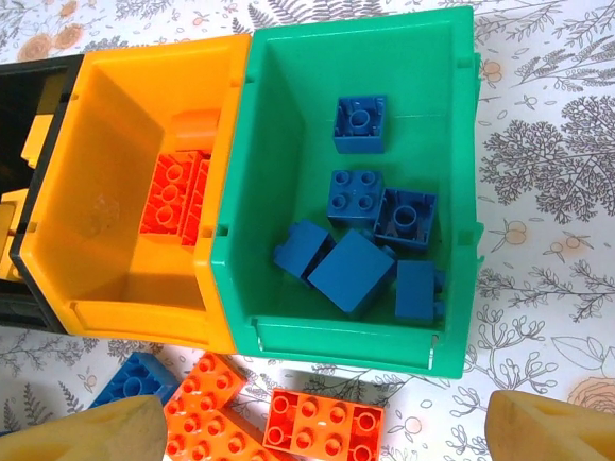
L/R of the yellow-orange bin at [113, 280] w.r.t. gripper:
left
Own-frame vertical fingertip shift toward the blue brick at [361, 116]:
up
lateral gap from the fingertips to the blue brick at [361, 116]:
right 2.7 cm
the yellow-orange bin approach depth from the jaw tips:
18.4 cm
fingertips to the blue brick at [361, 116] along approach axis:
21.1 cm
